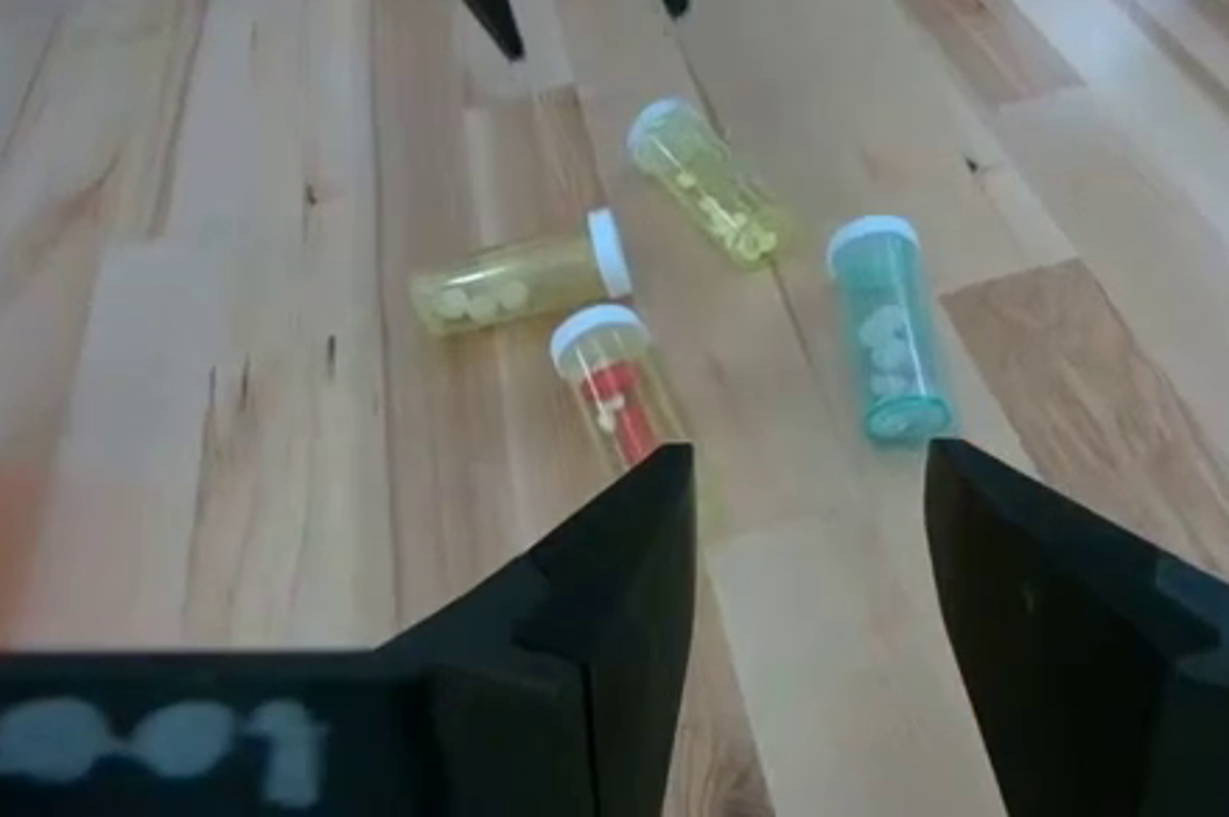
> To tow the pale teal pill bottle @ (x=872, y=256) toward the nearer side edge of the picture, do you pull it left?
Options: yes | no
no
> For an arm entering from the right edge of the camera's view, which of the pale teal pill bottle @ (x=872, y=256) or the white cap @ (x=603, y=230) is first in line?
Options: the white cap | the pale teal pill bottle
the pale teal pill bottle
